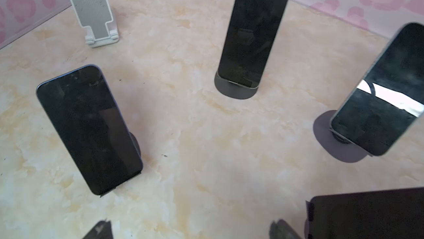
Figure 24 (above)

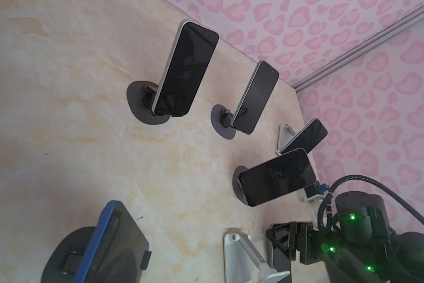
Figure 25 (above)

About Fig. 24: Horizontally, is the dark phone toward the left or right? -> left
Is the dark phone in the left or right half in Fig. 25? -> right
